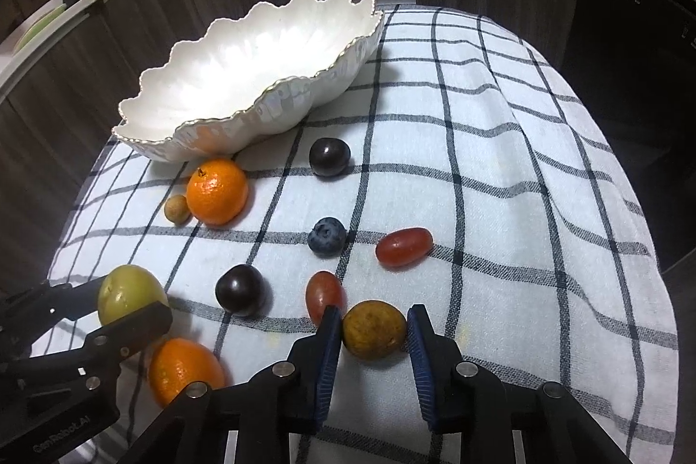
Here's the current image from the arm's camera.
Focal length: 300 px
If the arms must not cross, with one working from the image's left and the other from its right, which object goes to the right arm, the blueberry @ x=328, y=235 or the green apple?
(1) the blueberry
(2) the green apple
(1) the blueberry
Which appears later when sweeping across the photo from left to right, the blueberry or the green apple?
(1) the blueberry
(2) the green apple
(1) the blueberry
